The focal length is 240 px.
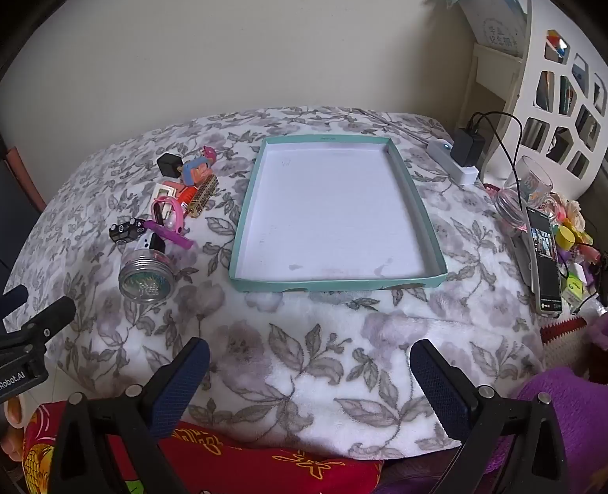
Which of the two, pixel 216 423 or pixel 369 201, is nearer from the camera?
pixel 216 423

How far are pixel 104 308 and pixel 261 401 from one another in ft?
0.841

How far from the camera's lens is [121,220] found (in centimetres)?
34.9

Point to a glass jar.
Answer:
(512, 206)

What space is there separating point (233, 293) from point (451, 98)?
724mm

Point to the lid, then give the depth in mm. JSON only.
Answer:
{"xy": [335, 285], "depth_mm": 233}

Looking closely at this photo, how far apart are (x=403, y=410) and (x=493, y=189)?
0.441 meters

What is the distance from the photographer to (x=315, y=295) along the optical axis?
0.245 m

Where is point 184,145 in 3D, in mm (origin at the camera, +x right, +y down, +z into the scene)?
(-282, -247, 489)

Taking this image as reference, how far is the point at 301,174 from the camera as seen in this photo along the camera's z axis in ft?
1.217

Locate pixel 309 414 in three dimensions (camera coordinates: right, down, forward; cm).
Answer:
(0.4, 14.4, 17.2)

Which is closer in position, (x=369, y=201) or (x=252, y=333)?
(x=252, y=333)

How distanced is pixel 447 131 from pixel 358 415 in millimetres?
745

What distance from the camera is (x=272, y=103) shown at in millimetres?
577

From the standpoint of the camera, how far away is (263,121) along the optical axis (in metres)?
0.516

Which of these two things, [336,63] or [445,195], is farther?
[336,63]

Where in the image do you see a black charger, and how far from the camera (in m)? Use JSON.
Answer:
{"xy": [467, 149], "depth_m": 0.318}

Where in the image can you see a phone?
(545, 259)

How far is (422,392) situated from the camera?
176 millimetres

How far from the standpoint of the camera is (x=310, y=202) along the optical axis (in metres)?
0.330

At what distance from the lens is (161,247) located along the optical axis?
28.9cm

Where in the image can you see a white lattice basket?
(559,90)
